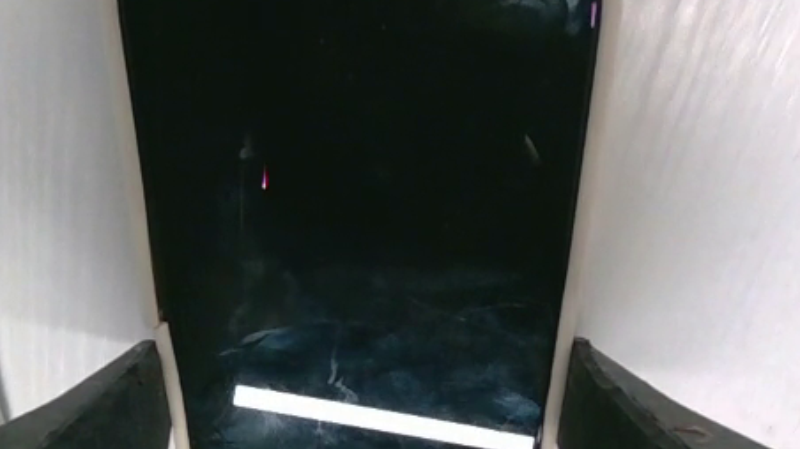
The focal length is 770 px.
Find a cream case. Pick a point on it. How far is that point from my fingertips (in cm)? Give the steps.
Where the fingertips would meet: pixel (369, 355), depth ≈ 14.9 cm
Cream case: pixel (360, 258), depth ≈ 12.8 cm
Forward = object depth − fingertip depth = 12.8 − 14.9 = -2.1 cm
Right of the fingertips ≈ -0.1 cm
Down from the fingertips ≈ -1.9 cm
Total distance = √(forward² + right² + down²) = √((-2.1)² + (-0.1)² + (-1.9)²) = 2.8 cm
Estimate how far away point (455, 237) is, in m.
0.126
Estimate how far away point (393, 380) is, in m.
0.139
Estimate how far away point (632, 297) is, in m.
0.145
